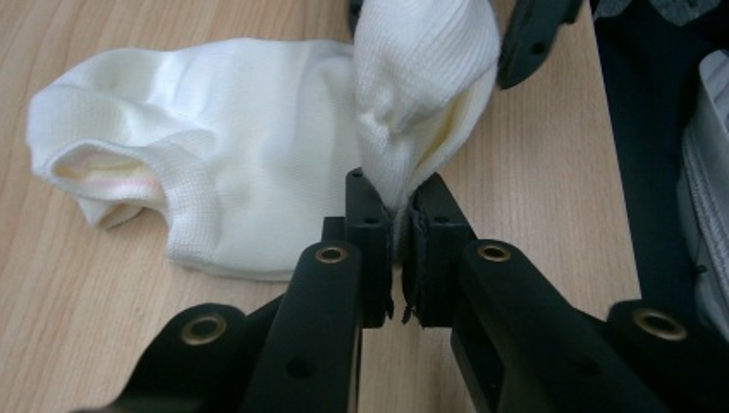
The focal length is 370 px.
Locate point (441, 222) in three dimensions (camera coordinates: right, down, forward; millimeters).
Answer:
(16, 3, 77)

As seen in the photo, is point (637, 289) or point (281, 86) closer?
point (637, 289)

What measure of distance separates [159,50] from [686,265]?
0.796ft

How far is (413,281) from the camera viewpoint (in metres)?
0.085

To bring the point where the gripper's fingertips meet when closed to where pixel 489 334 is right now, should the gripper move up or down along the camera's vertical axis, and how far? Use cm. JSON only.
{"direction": "down", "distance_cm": 1.9}

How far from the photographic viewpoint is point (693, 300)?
14.6cm

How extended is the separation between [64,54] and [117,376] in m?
0.145

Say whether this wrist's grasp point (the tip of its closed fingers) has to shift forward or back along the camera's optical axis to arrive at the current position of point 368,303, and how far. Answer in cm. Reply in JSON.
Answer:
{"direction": "back", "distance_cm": 2.8}

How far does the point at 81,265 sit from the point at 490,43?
0.145m

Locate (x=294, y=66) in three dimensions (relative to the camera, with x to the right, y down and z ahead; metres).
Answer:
(-0.027, -0.055, 0.145)

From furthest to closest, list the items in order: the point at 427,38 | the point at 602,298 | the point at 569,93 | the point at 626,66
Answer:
the point at 626,66, the point at 569,93, the point at 602,298, the point at 427,38

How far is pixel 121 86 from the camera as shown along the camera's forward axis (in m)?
0.134

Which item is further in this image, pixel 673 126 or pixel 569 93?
pixel 673 126

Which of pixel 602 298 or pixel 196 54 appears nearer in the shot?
pixel 602 298

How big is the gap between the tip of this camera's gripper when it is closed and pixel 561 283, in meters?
0.054

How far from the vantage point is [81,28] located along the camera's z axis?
17.3 centimetres

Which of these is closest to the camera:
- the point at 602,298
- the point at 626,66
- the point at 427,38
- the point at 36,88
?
the point at 427,38

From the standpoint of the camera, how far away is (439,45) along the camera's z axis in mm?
69

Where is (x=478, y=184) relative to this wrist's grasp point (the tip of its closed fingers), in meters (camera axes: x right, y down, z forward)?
(0.029, -0.009, 0.015)

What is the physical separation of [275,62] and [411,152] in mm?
88

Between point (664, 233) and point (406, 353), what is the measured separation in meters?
0.133

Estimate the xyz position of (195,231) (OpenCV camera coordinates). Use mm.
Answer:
(-52, 7, 113)

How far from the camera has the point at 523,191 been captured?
0.124 m

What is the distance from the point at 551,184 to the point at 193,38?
0.518 feet

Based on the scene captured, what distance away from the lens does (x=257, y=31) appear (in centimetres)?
16.1

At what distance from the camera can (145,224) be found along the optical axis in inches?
5.21

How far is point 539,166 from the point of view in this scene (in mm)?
127
